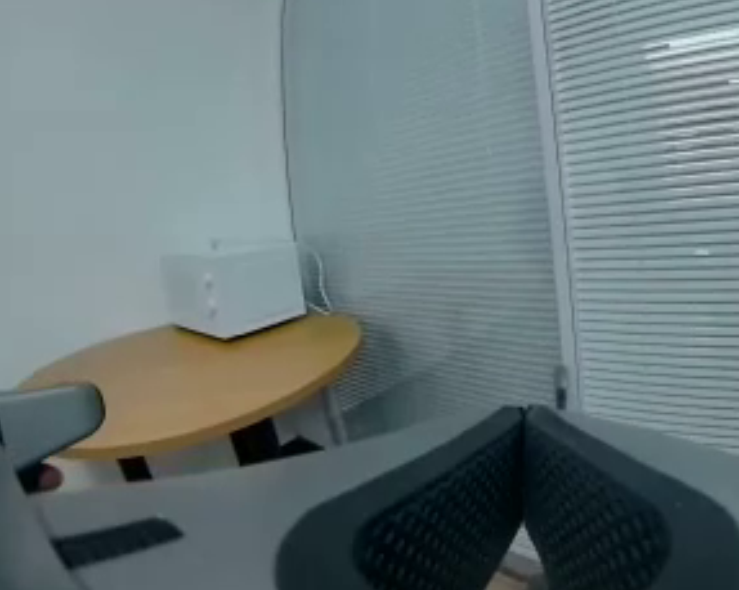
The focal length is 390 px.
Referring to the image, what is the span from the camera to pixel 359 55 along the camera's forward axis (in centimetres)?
110.6

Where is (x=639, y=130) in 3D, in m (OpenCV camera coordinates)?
(0.465, -0.294, 0.534)

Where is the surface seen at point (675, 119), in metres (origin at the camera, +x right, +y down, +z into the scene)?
(0.506, -0.299, 0.477)

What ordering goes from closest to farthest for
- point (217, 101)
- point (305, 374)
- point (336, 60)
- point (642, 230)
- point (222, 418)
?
point (642, 230) < point (222, 418) < point (305, 374) < point (336, 60) < point (217, 101)

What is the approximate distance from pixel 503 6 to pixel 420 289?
75.1 cm

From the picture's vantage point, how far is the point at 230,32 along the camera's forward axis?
138.7cm

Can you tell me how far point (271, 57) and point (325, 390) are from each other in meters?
1.331

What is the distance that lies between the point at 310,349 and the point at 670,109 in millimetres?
988

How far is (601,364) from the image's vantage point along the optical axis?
27.86 inches

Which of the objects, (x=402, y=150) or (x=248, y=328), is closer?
(x=402, y=150)

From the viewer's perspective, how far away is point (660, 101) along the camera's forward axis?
1.606ft

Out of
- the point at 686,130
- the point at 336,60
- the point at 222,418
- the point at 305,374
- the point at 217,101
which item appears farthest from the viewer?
the point at 217,101

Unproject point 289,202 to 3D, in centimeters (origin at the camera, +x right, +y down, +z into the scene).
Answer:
(-32.0, -35.0, 156.8)

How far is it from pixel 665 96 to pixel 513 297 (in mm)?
538

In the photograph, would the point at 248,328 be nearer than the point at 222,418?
No

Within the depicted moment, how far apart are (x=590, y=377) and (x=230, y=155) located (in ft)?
4.593

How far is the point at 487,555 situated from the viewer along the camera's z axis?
0.095 metres

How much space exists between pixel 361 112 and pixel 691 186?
0.947m

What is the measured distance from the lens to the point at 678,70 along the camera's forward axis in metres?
0.449

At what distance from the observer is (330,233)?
1.377m

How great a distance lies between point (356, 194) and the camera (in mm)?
1224

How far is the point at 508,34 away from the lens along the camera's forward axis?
0.701 metres
